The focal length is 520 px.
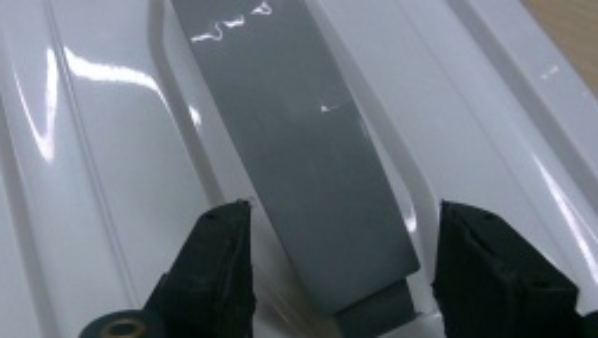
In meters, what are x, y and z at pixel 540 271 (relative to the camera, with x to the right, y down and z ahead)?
(0.037, 0.015, 0.077)

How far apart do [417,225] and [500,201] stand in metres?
0.046

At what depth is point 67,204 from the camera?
9.71 inches

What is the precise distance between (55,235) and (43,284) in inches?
0.97

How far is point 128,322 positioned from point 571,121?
10.23 inches

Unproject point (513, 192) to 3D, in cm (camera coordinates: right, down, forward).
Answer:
(11.0, 1.2, 26.2)

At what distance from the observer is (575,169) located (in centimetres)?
26.1

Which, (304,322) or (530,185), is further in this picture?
(530,185)

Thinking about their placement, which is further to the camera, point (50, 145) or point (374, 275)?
point (50, 145)

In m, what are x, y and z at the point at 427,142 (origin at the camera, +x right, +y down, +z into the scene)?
(0.067, -0.013, 0.271)

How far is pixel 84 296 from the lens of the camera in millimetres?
228

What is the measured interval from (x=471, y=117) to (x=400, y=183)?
5.7cm

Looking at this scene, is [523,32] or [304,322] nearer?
[304,322]

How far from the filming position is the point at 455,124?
0.907ft

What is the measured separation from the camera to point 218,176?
0.259 metres

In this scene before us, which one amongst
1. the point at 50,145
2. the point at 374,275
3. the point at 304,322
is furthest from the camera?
the point at 50,145

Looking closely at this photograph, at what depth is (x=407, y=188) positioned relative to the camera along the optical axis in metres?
0.261

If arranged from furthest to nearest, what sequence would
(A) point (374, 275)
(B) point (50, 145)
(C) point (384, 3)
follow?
(C) point (384, 3), (B) point (50, 145), (A) point (374, 275)

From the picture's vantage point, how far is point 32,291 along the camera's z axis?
0.697 feet

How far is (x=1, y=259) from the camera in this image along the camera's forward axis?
21.6 centimetres

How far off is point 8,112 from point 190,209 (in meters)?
0.107

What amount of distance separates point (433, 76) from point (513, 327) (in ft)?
0.755

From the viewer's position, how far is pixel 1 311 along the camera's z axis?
20.6 cm
